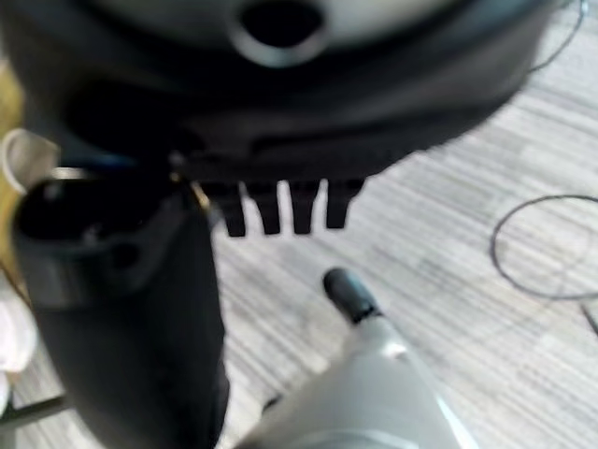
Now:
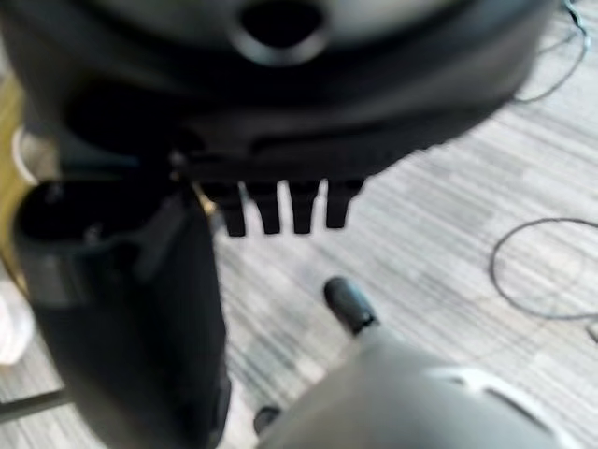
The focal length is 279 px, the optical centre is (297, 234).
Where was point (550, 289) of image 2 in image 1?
[555, 268]
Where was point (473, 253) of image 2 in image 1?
[473, 235]
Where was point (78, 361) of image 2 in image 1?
on the gripper
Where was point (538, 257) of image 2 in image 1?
[542, 236]
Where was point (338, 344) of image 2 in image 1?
[340, 335]
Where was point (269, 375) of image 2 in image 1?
[273, 368]
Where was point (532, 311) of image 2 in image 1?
[537, 293]
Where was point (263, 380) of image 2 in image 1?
[267, 372]
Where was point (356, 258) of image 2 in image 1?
[354, 248]
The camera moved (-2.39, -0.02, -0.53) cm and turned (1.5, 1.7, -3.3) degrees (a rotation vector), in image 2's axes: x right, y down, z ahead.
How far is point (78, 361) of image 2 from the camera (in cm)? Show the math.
In image 1: it moves with the camera, so can't triangulate
Estimated depth: about 6.3 cm
